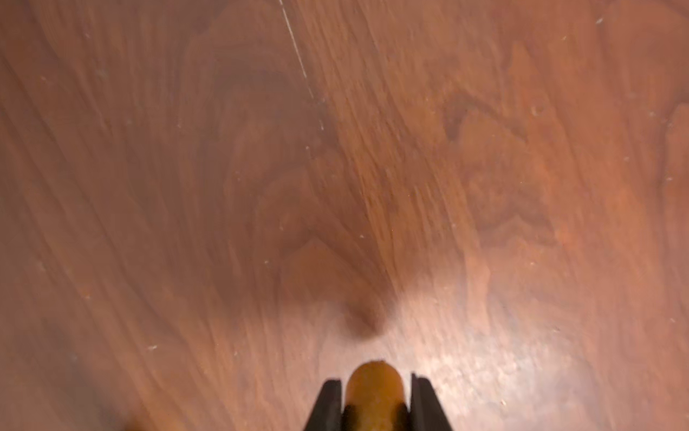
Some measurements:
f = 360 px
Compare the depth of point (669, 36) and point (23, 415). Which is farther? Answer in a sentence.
Of the two, point (669, 36) and point (23, 415), the farther is point (23, 415).
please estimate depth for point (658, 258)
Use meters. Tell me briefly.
The photo places point (658, 258) at a depth of 0.121 m.
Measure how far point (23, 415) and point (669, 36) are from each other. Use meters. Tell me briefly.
The distance of point (23, 415) from point (669, 36) is about 0.251 m.
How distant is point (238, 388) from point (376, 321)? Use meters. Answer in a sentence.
The segment joining point (376, 321) and point (238, 388) has a length of 0.053 m.
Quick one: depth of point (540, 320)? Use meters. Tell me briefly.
In camera coordinates, point (540, 320) has a depth of 0.127 m.
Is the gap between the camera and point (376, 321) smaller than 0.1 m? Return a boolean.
False
